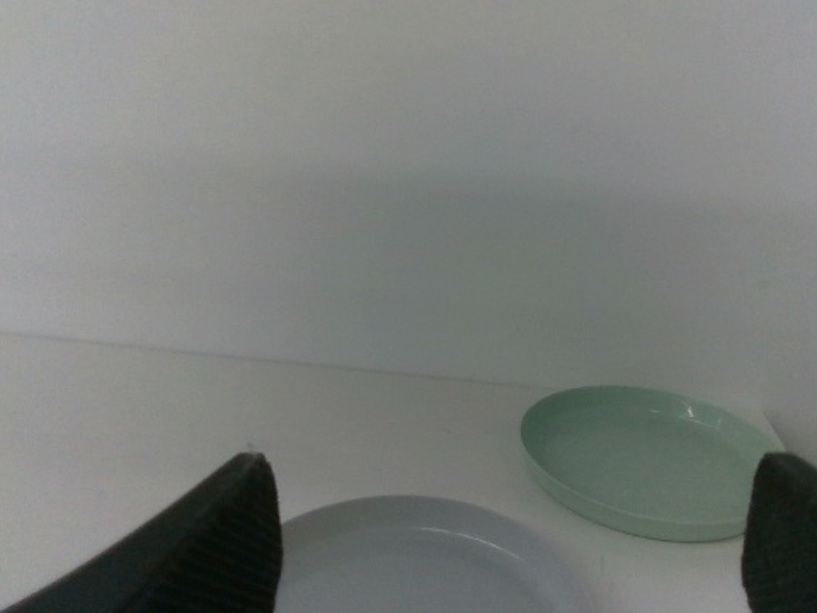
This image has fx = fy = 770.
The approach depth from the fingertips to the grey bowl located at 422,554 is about 26 cm.
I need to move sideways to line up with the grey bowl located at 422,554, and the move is 4 cm left.
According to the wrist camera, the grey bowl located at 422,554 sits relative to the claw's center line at 21 cm down.
